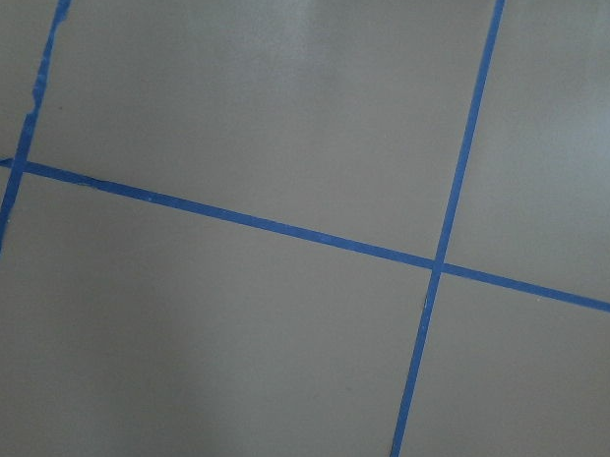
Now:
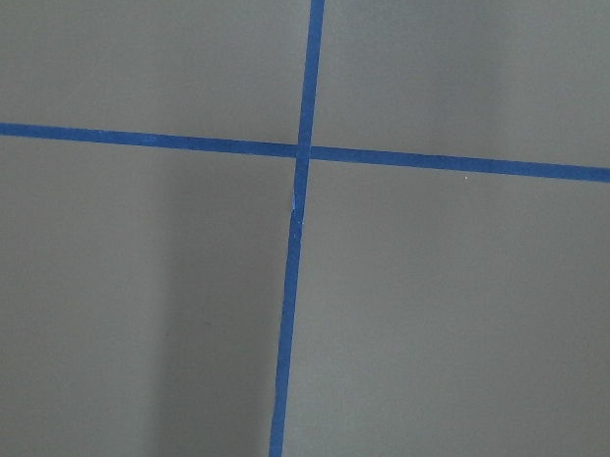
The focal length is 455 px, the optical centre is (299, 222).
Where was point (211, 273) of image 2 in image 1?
[357, 350]
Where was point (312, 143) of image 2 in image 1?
[445, 261]
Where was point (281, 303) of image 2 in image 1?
[406, 377]
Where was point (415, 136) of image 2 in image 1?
[511, 266]
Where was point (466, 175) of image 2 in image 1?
[538, 298]
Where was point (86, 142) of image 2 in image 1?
[272, 231]
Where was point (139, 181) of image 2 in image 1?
[311, 270]
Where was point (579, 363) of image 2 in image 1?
[584, 429]
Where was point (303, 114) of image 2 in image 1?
[441, 238]
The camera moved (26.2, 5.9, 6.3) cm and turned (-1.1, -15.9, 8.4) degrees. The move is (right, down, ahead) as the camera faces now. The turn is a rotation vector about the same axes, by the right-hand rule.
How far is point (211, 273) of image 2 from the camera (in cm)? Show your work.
In image 1: (357, 350)
Lens distortion: small
Without the rotation = (357, 350) rotated by (1.1, 15.9, -8.4) degrees = (512, 331)
Shift in x = 512 - 211 = 301 px
Pixels from centre = 512 - 299 = 213 px
Depth = (focal length · move right - pixels from centre · move ahead) / shift = (455 · 26.2 - 213 · 6.3) / 301 = (11921 - 1341.9) / 301 = 10579.1 / 301 = 35.1 cm
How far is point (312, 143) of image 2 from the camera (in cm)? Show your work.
In image 1: (445, 261)
Lens distortion: small
Without the rotation = (445, 261) rotated by (1.1, 15.9, -8.4) degrees = (606, 222)
Shift in x = 606 - 312 = 294 px
Pixels from centre = 606 - 299 = 307 px
Depth = (focal length · move right - pixels from centre · move ahead) / shift = (455 · 26.2 - 307 · 6.3) / 294 = (11921 - 1934.1) / 294 = 9986.9 / 294 = 34.0 cm
